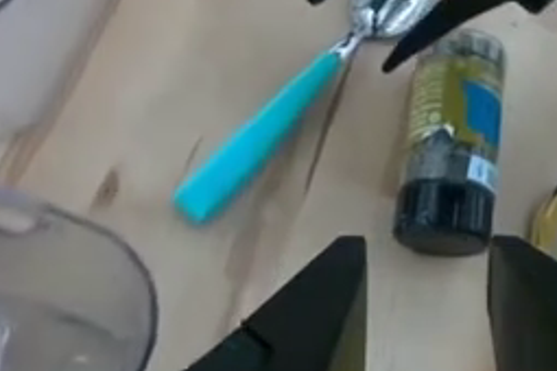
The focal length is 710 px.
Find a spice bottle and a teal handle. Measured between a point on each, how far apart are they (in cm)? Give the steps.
Spice bottle: pixel (442, 228), depth ≈ 30.2 cm
Teal handle: pixel (234, 164), depth ≈ 32.2 cm
Gap across the image ≈ 9.6 cm
Depth gap = 32.2 - 30.2 = 2.0 cm
Straight-line distance = √(gap across the image² + depth gap²) = √(9.6² + 2.0²) = 9.8 cm
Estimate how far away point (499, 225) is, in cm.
35.5
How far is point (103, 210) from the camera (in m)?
0.31
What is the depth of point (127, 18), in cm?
35.2
